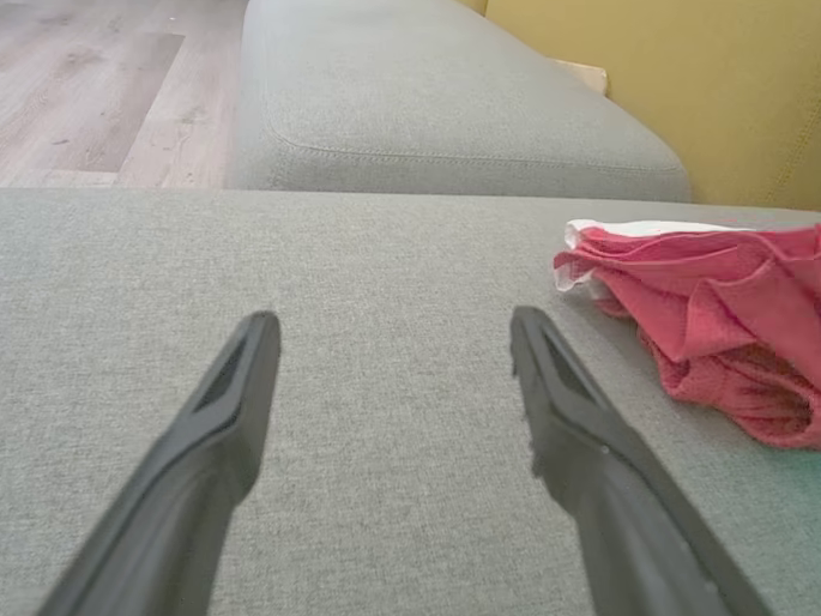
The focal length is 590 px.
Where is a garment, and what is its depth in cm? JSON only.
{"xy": [772, 344], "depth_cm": 25.9}
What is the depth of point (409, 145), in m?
0.65
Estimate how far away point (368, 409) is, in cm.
25.1
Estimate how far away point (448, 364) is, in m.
0.28
